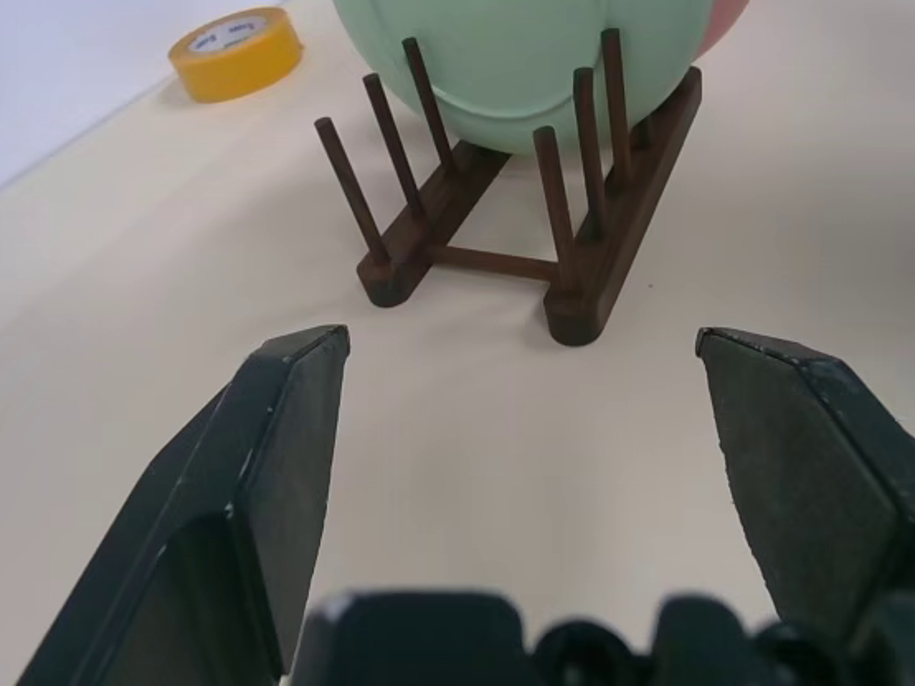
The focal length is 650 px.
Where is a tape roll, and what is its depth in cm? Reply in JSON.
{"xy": [235, 52], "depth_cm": 52.3}
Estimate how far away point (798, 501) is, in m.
0.075
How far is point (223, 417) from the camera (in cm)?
6.9
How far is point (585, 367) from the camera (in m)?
0.250
